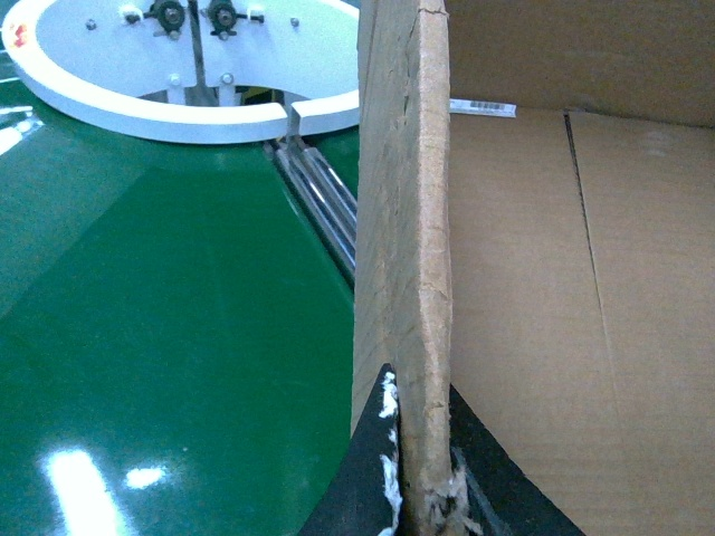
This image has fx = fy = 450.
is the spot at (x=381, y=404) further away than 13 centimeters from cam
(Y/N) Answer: N
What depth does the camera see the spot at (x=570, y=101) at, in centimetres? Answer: 33.0 centimeters
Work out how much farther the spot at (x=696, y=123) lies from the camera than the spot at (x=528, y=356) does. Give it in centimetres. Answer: 8.6 centimeters
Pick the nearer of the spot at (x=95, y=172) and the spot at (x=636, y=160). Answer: The spot at (x=636, y=160)
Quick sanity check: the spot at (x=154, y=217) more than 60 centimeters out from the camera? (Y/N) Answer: N
